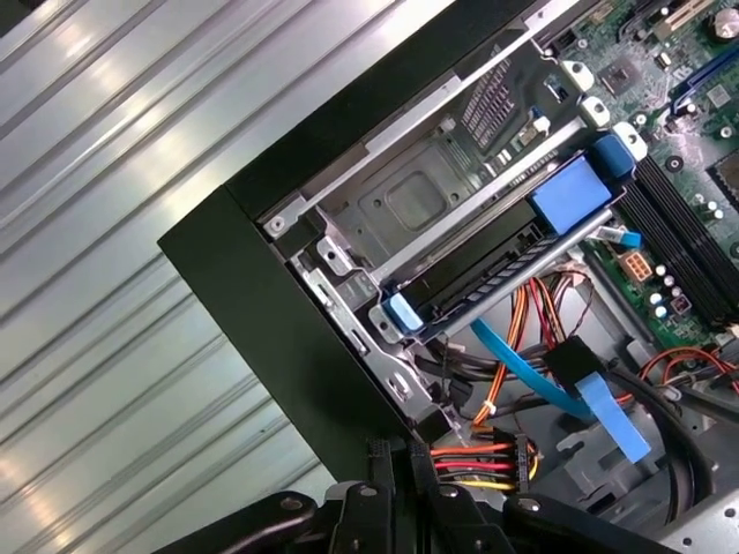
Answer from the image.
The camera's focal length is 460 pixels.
> does the spot at (98, 519) sit closer to the lens than the disk @ (485, 263) does
Write 1 for yes and 0 for no.
0
> I need to know: is the spot at (141, 130) over 730 mm from the camera? Write 1 for yes and 0 for no.
0
> what depth is the spot at (271, 98) at
A rough figure will do.
About 348 mm.
> How far does the camera sit from the spot at (42, 210)? A rough figure will do.
About 360 mm.
> I'm trying to figure out if the spot at (361, 298) or the spot at (154, 162) is closer to the camera. Which?
The spot at (361, 298).
> From the camera's point of view, is the spot at (636, 465) more than 500 mm away? Write 1 for yes and 0 for no.
0
> How far is it from the disk @ (485, 263) over to the spot at (98, 519)? A rough figure will do.
About 376 mm.
